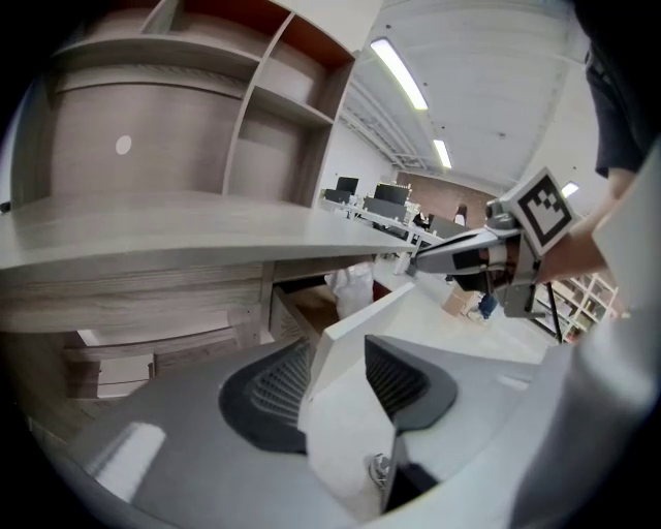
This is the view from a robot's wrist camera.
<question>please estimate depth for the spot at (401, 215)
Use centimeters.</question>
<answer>212.7</answer>
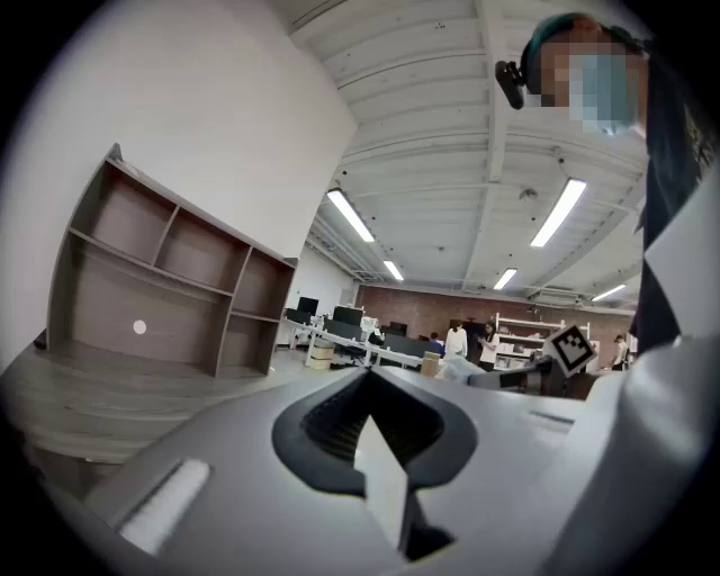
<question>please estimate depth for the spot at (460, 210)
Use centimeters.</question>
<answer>209.4</answer>
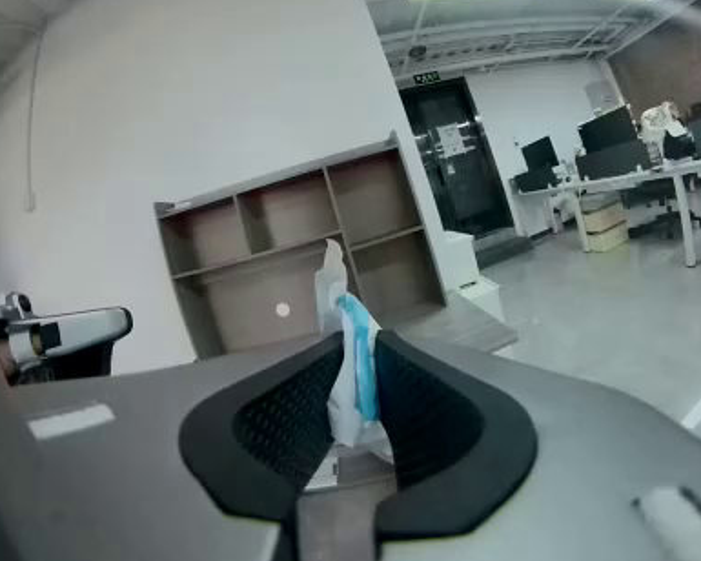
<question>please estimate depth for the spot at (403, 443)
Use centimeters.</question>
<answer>10.0</answer>
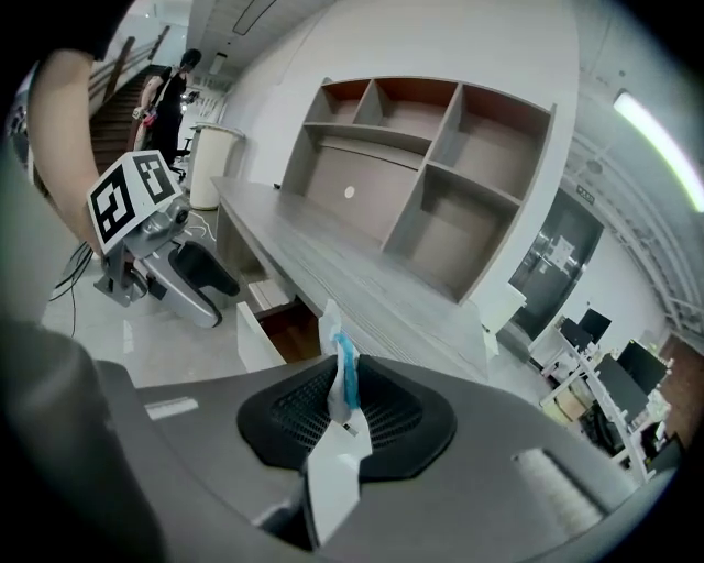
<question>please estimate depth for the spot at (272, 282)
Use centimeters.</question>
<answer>82.1</answer>
